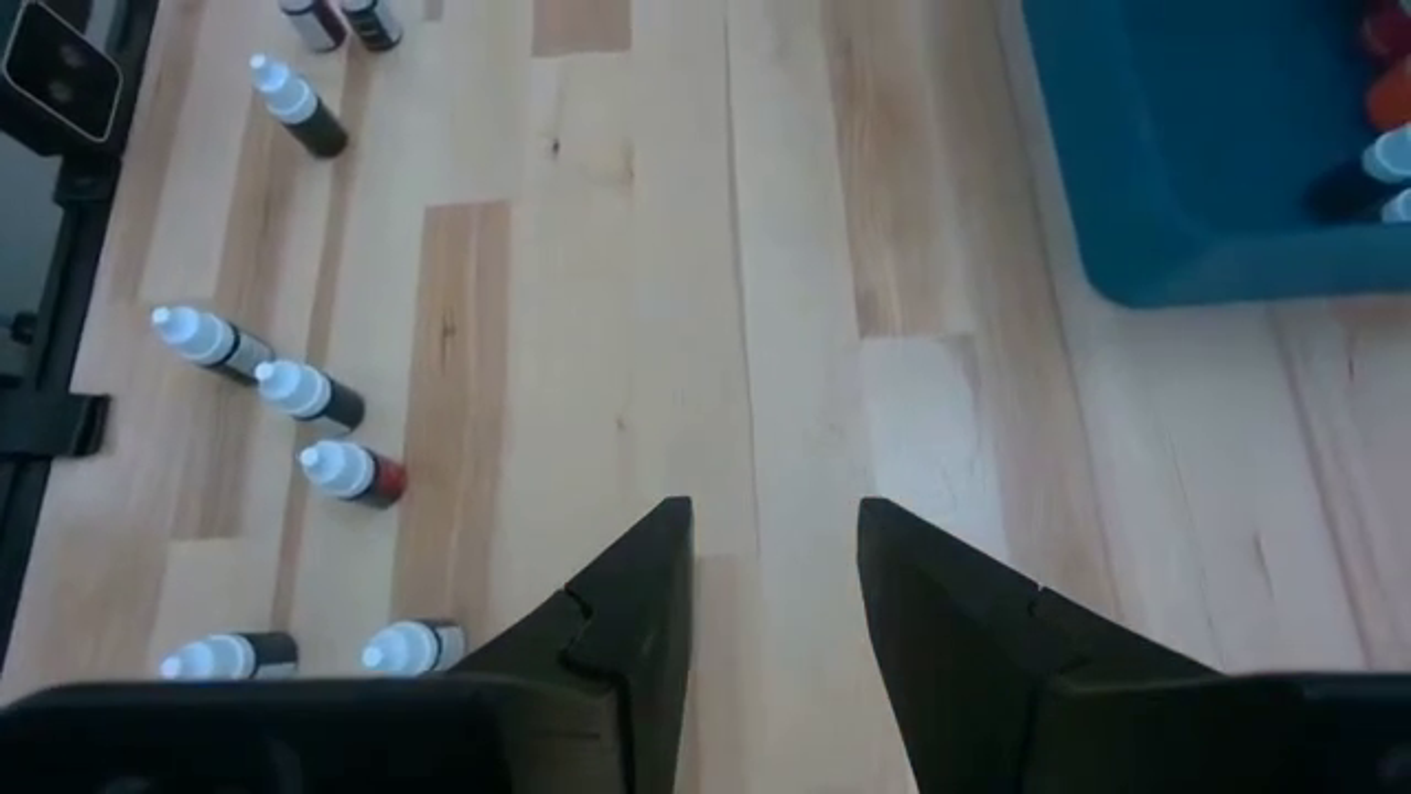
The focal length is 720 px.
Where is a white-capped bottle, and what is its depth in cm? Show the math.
Position in the image: (228, 658)
Opposite edges: (166, 657), (296, 657)
Apparent span = 296 - 166 = 130 px
Physical span: about 4.2 cm
Distance from the camera = focal length * physical span / apparent span = 720 * 4.2 / 130 = 23.3 cm
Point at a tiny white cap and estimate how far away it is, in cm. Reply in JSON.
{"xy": [296, 389], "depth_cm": 24.0}
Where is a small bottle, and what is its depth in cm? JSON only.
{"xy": [296, 106], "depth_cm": 28.7}
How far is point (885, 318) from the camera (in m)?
0.280
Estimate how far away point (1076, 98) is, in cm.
27.1
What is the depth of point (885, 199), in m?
0.296
